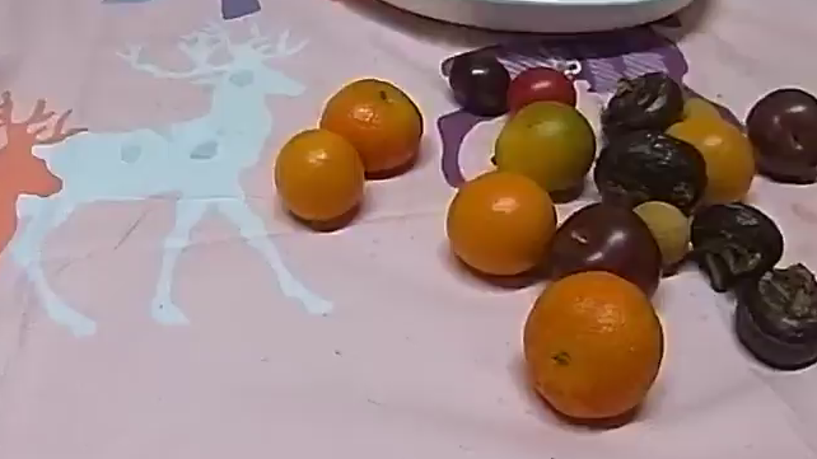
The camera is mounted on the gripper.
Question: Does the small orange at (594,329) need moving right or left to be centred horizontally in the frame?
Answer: Left.

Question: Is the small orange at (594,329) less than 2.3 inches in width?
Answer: Yes.

